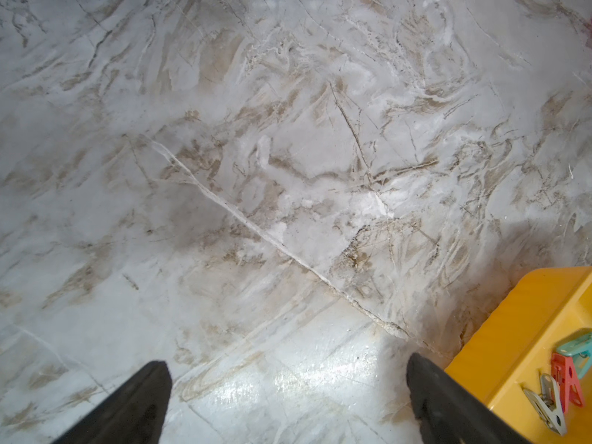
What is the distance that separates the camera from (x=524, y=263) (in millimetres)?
283

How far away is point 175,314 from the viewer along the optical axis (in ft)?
0.681

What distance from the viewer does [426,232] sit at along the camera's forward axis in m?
0.262

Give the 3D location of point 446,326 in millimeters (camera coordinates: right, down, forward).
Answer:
(153, 100, 256)

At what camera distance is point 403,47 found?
0.278 metres

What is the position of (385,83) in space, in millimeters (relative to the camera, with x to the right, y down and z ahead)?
(94, -135, 270)

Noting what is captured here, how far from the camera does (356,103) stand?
261mm

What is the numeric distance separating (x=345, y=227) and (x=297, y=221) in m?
0.048

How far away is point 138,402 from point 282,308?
0.158m

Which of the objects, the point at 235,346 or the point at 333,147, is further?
the point at 333,147

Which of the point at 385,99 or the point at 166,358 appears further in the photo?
the point at 385,99

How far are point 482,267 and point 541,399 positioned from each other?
143 millimetres

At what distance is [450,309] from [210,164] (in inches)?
10.77

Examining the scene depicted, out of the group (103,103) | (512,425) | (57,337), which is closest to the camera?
(57,337)

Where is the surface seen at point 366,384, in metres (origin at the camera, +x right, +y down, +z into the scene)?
(0.066, 0.144, 0.233)

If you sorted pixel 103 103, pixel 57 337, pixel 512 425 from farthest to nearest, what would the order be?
pixel 512 425 → pixel 103 103 → pixel 57 337

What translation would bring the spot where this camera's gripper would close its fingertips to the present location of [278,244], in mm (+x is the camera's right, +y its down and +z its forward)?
(-14, -34, 137)

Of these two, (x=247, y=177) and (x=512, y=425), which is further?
(x=512, y=425)

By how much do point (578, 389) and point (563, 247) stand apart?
0.142 meters

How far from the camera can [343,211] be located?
24.6cm

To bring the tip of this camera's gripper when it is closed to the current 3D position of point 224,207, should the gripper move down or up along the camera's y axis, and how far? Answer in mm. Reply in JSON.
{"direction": "up", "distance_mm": 66}

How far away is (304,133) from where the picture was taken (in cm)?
24.6

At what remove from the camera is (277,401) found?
21.6cm

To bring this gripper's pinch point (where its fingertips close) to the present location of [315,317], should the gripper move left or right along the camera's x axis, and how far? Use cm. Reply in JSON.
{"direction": "right", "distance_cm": 2.0}

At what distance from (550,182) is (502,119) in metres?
0.090

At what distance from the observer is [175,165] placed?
8.65 inches

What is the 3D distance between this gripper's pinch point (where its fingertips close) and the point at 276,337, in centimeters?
13.6
